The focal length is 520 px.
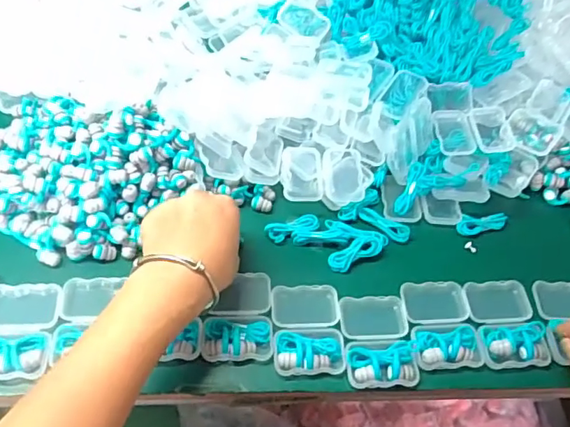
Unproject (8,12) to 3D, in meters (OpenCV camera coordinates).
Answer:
(-0.333, -0.243, 0.626)

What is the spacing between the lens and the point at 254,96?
55.3cm

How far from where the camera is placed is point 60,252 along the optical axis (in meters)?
0.442

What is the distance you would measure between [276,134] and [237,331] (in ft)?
0.709

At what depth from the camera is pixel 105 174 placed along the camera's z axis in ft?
1.457

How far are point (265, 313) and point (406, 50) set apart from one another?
341 millimetres

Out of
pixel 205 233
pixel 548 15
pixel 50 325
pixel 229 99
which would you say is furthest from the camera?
pixel 548 15

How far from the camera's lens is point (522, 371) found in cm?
42.0

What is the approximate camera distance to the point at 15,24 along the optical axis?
0.616m

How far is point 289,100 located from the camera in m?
0.545

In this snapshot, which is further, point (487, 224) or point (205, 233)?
point (487, 224)

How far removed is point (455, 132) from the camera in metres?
0.558

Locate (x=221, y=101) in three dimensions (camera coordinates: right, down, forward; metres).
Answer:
(-0.067, -0.119, 0.553)

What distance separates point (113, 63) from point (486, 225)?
433 millimetres

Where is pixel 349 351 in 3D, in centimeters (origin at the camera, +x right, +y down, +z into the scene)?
(5.1, 10.9, 41.1)

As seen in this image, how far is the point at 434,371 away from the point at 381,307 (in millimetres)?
65

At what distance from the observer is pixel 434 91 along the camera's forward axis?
0.575 m

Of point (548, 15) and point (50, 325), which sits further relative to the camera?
point (548, 15)

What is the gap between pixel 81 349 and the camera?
30.5 cm

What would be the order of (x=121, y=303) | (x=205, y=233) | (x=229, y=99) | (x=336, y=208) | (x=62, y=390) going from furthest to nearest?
(x=229, y=99) → (x=336, y=208) → (x=205, y=233) → (x=121, y=303) → (x=62, y=390)

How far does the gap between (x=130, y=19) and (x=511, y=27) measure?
44.8 cm

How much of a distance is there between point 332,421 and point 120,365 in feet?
2.549

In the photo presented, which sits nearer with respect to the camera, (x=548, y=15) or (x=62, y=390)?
(x=62, y=390)
